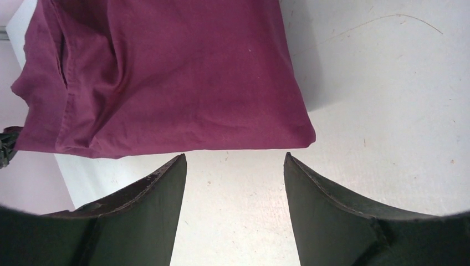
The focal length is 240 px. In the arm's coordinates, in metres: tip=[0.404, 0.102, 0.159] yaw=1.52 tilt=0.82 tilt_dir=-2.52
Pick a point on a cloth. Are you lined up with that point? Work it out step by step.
Cloth: pixel (156, 77)
Spot straight below the gripper: (281, 132)
Error right in the image ≈ -0.192 m
Error up in the image ≈ 0.040 m
Image right, in the arm's axes = (cos(yaw), sin(yaw)) = (cos(1.52), sin(1.52)) = (0.051, 0.999)
Image up, in the arm's axes = (-sin(yaw), cos(yaw)) = (-0.999, 0.051)
Move = error right * image right + error up * image up = -0.192 * (0.051, 0.999) + 0.040 * (-0.999, 0.051) = (-0.050, -0.190) m
New position = tip + move = (0.404, 0.102) + (-0.050, -0.190) = (0.354, -0.088) m
Length of the move = sqrt((-0.050)^2 + (-0.190)^2) = 0.196 m
Lined up (within 0.02 m)? 0.196 >= 0.02, so no
